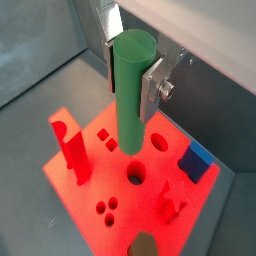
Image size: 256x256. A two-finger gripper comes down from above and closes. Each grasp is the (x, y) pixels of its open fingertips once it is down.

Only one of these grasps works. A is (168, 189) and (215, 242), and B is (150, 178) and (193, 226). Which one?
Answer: B

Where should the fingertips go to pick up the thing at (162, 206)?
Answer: [[156, 183], [185, 221]]

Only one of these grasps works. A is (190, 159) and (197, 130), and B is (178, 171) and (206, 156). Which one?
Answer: B

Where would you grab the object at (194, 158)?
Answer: [[173, 143], [215, 188]]

